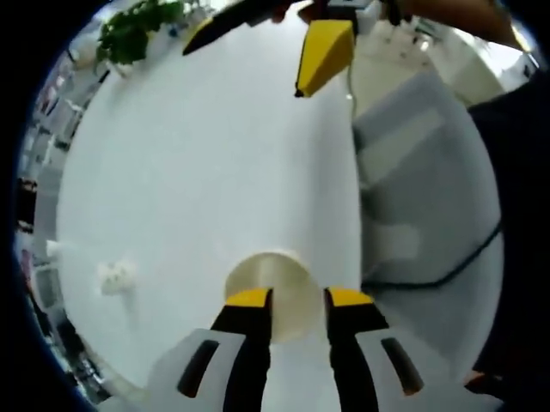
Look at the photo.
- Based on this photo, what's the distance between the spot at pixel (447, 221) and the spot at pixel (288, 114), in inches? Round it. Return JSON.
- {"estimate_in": 10}
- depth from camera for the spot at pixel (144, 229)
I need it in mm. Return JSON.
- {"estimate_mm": 233}
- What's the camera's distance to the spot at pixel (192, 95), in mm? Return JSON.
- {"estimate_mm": 271}
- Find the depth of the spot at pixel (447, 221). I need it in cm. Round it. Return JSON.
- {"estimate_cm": 16}
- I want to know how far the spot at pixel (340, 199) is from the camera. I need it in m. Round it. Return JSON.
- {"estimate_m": 0.24}
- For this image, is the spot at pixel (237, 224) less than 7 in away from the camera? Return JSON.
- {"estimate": false}
